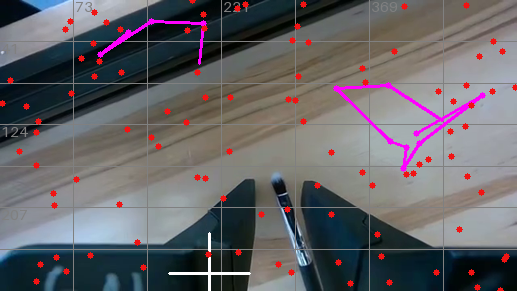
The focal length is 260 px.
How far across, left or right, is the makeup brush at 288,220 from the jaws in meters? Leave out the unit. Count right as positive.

0.001

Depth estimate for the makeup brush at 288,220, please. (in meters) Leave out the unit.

0.104

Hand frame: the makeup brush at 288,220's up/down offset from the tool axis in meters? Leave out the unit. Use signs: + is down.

0.007

